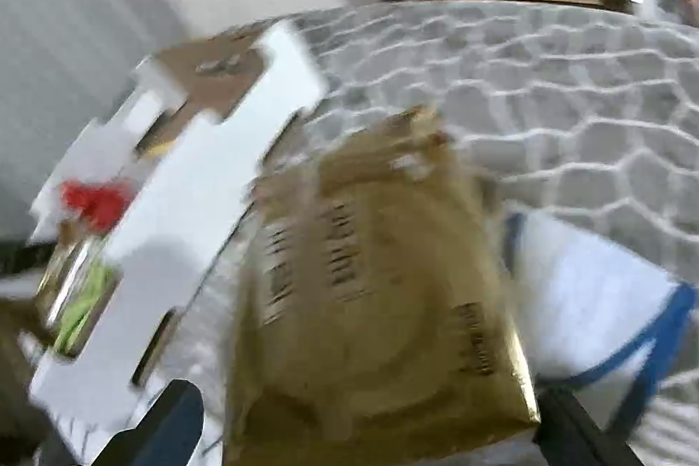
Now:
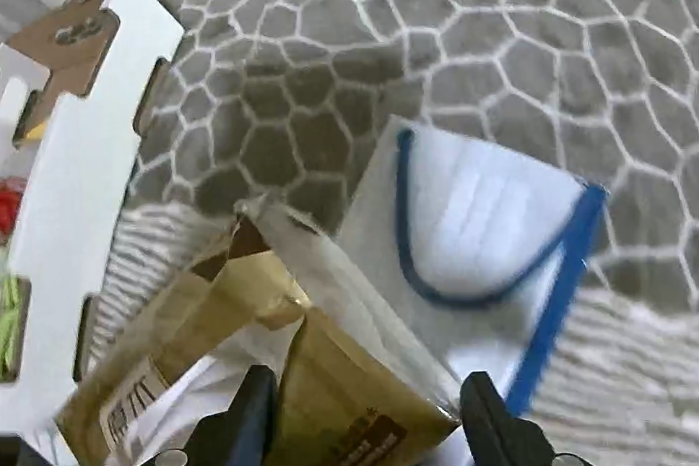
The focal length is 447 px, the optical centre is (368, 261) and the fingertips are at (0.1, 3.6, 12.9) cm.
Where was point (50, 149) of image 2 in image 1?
[178, 158]
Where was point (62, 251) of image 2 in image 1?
[160, 259]
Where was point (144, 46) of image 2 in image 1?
[284, 96]
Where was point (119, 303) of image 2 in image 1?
[201, 327]
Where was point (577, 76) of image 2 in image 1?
[690, 195]
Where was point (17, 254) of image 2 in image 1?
[113, 248]
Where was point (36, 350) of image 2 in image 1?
[103, 341]
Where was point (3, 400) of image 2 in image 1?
[52, 374]
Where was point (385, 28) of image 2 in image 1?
[517, 125]
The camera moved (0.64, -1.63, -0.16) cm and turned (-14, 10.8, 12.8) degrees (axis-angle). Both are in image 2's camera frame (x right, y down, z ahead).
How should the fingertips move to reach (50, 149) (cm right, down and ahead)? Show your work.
Same point in image 1: (178, 158)
Lens distortion: too large to triangulate
Estimated depth ≈ 16.9 cm
Right of the camera ≈ -15.2 cm
Down from the camera ≈ -5.4 cm
Offset = (right, down, depth) - fingertips = (-15.2, -5.4, 16.9) - (0.1, 3.6, 12.9) = (-15.3, -9.0, 4.0) cm
Between the fingers? no
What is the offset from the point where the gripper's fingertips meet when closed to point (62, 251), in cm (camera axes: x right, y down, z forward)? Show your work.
Same point in image 1: (160, 259)
Lens distortion: too large to triangulate
Estimated depth ≈ 18.6 cm
Right of the camera ≈ -15.4 cm
Down from the camera ≈ -0.5 cm
Offset = (right, down, depth) - fingertips = (-15.4, -0.5, 18.6) - (0.1, 3.6, 12.9) = (-15.5, -4.1, 5.7) cm
Between the fingers? no
